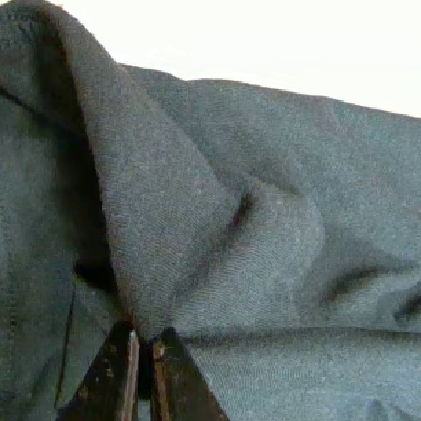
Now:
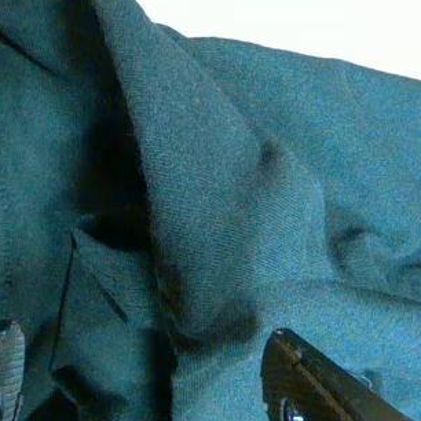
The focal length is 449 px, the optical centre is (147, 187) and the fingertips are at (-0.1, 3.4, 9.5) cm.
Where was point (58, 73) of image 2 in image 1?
[56, 123]
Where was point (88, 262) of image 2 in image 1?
[86, 303]
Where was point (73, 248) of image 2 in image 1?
[75, 288]
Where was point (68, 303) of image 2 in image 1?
[71, 340]
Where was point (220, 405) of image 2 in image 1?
out of view
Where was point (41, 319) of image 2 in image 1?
[46, 357]
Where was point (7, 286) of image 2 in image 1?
[12, 327]
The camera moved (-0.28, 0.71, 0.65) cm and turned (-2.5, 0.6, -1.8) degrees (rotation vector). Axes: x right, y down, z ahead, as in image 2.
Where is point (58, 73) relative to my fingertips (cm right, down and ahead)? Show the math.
Match in image 1: (56, 123)
Lens distortion: small
Without the rotation = (56, 123) rotated by (2.5, -0.6, 1.8) degrees = (53, 100)
Parallax in y = 100 - 73 = 27 px
Pixels from centre = 100 - 187 = -87 px
Depth = (focal length · move down - pixels from centre · move ahead) / parallax = (449 · 0.71 - (-87) · 0.65) / 27 = (318.79 - (-56.55)) / 27 = 375.34 / 27 = 13.9 cm
Right of the camera = (x - centre x) · depth / focal length = (58 - 147) · 13.9 / 449 = -2.8 cm
Down from the camera = (y - centre y) · depth / focal length = (73 - 187) · 13.9 / 449 = -3.5 cm
From the fingertips = (right, down, depth) - fingertips = (-2.8, -3.5, 13.9) - (-0.1, 3.4, 9.5) = (-2.7, -6.9, 4.4) cm
Between the fingers? no
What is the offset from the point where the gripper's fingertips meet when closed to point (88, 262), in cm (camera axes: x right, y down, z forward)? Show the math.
Match in image 1: (86, 303)
Lens distortion: small
Without the rotation = (86, 303) rotated by (2.5, -0.6, 1.8) degrees = (79, 280)
Parallax in y = 280 - 262 = 18 px
Pixels from centre = 280 - 187 = 93 px
Depth = (focal length · move down - pixels from centre · move ahead) / parallax = (449 · 0.71 - 93 · 0.65) / 18 = (318.79 - 60.45) / 18 = 258.34 / 18 = 14.4 cm
Right of the camera = (x - centre x) · depth / focal length = (88 - 147) · 14.4 / 449 = -1.9 cm
Down from the camera = (y - centre y) · depth / focal length = (262 - 187) · 14.4 / 449 = 2.4 cm
From the fingertips = (right, down, depth) - fingertips = (-1.9, 2.4, 14.4) - (-0.1, 3.4, 9.5) = (-1.8, -1.0, 4.9) cm
Between the fingers? no
